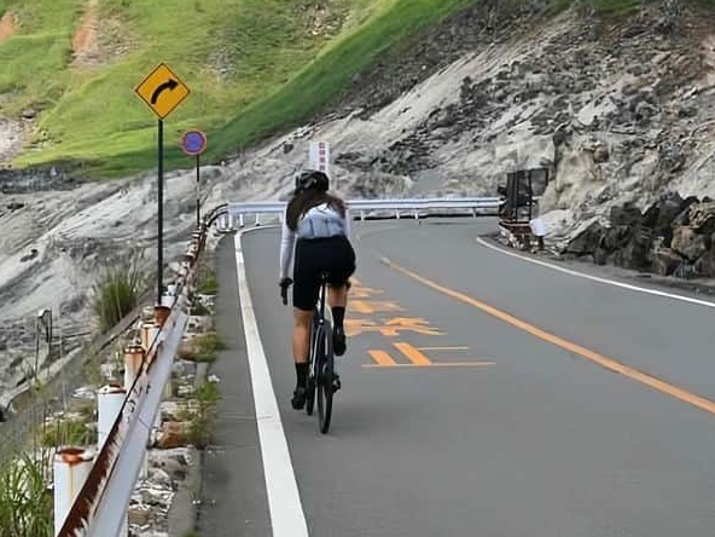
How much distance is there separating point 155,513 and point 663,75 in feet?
156

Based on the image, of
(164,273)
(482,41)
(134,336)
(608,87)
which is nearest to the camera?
(134,336)

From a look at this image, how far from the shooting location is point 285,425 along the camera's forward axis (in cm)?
949

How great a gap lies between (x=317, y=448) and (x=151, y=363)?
4.84 ft

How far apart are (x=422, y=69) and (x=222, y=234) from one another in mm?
30140

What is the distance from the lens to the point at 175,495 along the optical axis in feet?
24.0

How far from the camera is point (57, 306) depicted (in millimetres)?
29577

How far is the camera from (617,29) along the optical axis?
56099 mm

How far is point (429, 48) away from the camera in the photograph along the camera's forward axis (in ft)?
222

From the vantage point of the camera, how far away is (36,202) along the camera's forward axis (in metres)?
51.1

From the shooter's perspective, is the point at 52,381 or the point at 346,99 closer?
the point at 52,381

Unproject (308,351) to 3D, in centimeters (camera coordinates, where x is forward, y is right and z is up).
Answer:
(939, -36, -61)

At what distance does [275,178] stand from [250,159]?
390 inches

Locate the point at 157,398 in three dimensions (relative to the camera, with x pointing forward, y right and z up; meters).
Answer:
(8.09, -1.27, -0.82)

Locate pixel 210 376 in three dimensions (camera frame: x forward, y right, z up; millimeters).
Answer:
(11861, -1366, -1004)

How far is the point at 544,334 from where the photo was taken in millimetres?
14531

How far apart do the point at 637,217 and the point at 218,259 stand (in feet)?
29.5

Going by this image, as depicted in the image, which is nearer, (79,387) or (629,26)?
(79,387)

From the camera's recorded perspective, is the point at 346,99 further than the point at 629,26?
Yes

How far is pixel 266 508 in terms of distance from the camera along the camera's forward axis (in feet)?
23.2

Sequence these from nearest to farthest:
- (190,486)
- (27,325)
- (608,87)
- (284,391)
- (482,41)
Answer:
(190,486)
(284,391)
(27,325)
(608,87)
(482,41)

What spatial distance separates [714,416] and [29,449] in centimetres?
487

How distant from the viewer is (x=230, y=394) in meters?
10.9
